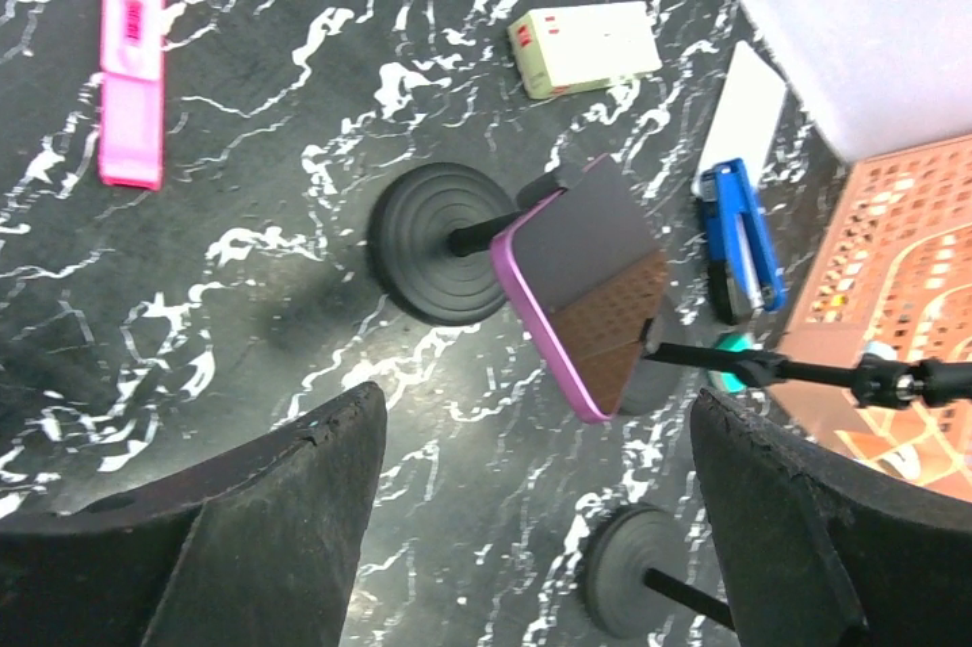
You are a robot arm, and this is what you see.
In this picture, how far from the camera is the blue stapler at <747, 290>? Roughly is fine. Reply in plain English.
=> Roughly 22 inches.
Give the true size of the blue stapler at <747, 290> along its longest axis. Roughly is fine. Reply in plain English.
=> Best guess, 5 inches.
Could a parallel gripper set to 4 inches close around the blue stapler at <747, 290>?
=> Yep
